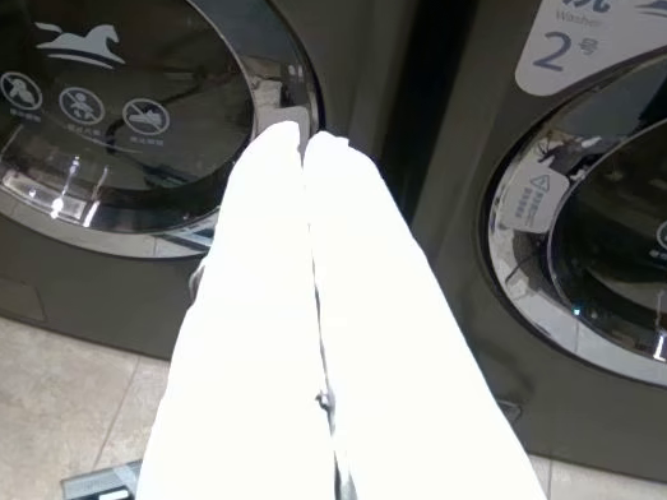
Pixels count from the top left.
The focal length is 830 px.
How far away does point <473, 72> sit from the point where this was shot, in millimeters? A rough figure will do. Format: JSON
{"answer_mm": 798}
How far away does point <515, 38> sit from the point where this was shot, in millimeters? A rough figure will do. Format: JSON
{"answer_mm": 742}
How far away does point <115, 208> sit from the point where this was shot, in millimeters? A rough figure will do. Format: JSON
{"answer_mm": 1043}
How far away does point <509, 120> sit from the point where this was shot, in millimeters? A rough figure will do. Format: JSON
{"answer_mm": 816}
